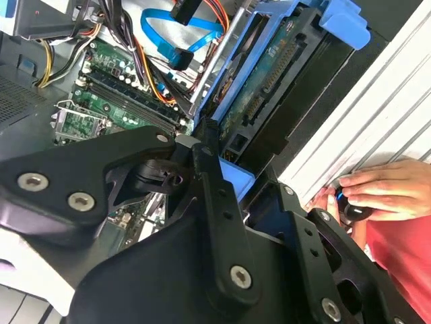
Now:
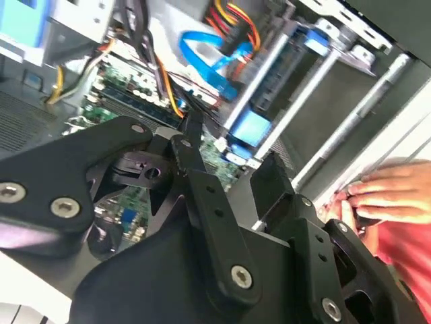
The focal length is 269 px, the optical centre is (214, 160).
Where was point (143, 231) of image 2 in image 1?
[129, 217]
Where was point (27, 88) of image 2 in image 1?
[21, 72]
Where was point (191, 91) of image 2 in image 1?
[170, 75]
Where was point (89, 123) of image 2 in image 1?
[77, 107]
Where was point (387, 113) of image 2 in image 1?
[344, 85]
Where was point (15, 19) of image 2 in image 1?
out of view
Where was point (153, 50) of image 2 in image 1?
[132, 32]
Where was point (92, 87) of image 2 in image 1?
[80, 71]
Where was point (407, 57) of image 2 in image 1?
hidden
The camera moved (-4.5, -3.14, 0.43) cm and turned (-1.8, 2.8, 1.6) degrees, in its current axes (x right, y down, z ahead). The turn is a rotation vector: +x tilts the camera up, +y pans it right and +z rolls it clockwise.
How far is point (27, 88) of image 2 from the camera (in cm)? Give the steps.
Same point in image 1: (21, 72)
Lens distortion: small
Without the rotation = (21, 72) rotated by (1.8, -2.8, -1.6) degrees = (-5, 65)
Parallax in x = -5 - 27 = -32 px
Pixels from centre = -5 - 214 = -219 px
Depth = (focal length × move right - pixels from centre × move ahead) / parallax = (269 × (-4.5) - (-219) × 0.43) / (-32) = (-1210.5 - (-94.17)) / (-32) = -1116.33 / (-32) = 34.9 cm
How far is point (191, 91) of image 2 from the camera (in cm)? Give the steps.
Same point in image 1: (170, 75)
Lens distortion: small
Without the rotation = (170, 75) rotated by (1.8, -2.8, -1.6) degrees = (153, 66)
Parallax in x = 153 - 191 = -38 px
Pixels from centre = 153 - 214 = -61 px
Depth = (focal length × move right - pixels from centre × move ahead) / parallax = (269 × (-4.5) - (-61) × 0.43) / (-38) = (-1210.5 - (-26.23)) / (-38) = -1184.27 / (-38) = 31.2 cm
